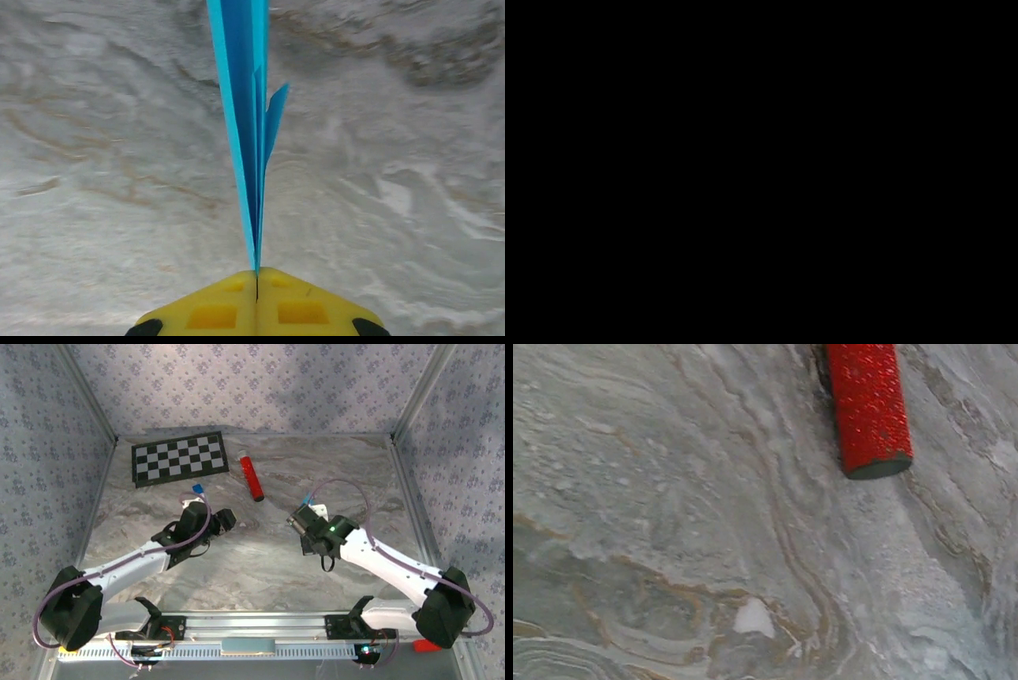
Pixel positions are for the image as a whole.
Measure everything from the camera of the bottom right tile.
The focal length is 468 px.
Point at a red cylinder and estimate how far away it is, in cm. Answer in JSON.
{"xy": [864, 373], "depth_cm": 25.2}
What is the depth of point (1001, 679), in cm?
33.8
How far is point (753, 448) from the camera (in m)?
0.24
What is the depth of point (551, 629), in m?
0.17
